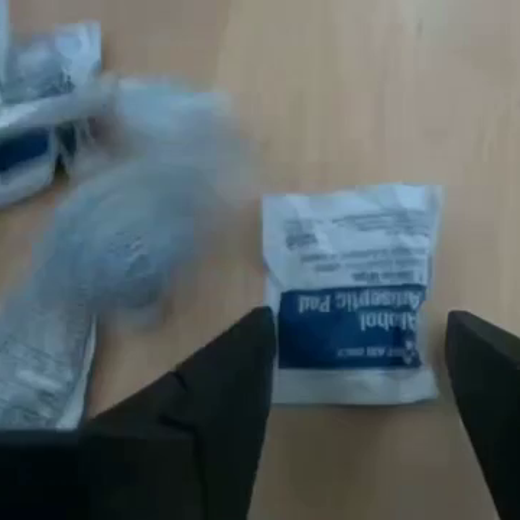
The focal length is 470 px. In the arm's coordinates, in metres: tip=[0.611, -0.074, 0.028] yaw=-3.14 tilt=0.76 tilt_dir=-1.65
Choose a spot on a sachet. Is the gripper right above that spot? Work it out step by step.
Sachet: at (353, 293)
Going straight down, the gripper lands at: (353, 339)
Gap right in the picture: about 0.000 m
Gap up in the picture: about 0.010 m
Picture right, in the arm's axes = (cos(yaw), sin(yaw)) = (cos(-3.14), sin(-3.14)) = (-1.000, -0.002)
Picture up, in the arm's axes = (-sin(yaw), cos(yaw)) = (0.002, -1.000)
Move = gap right * picture right + gap up * picture up = 0.000 * (-1.000, -0.002) + 0.010 * (0.002, -1.000) = (0.000, -0.010) m
Goal = tip + move = (0.611, -0.074) + (0.000, -0.010) = (0.611, -0.084) m
Length of the move = sqrt(0.000^2 + (-0.010)^2) = 0.010 m
Lined up (within 0.02 m)? 0.010 < 0.02, so yes
